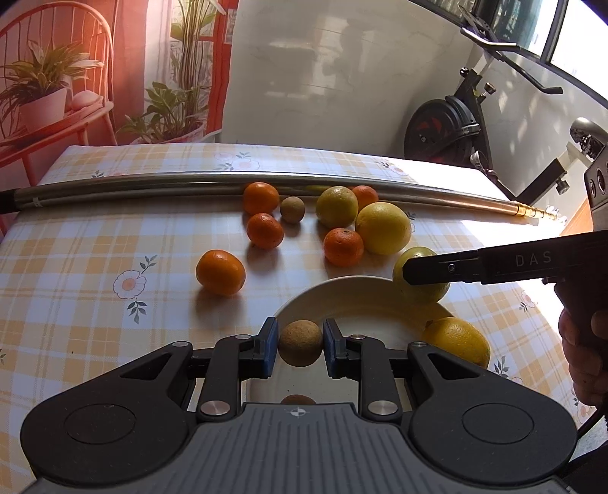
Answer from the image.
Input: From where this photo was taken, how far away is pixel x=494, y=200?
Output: The depth is 433 mm.
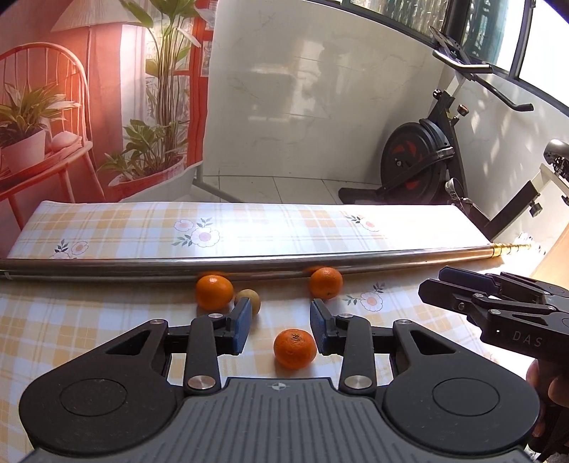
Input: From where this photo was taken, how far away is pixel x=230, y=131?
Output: The depth is 1215 mm.
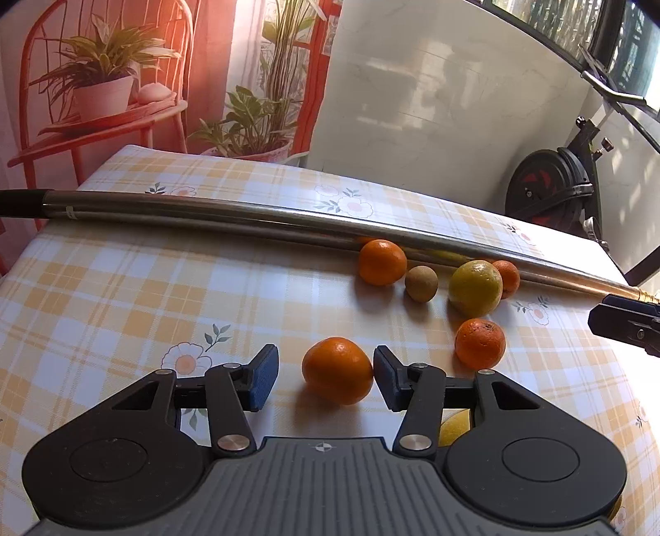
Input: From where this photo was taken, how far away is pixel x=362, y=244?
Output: The depth is 253 mm.
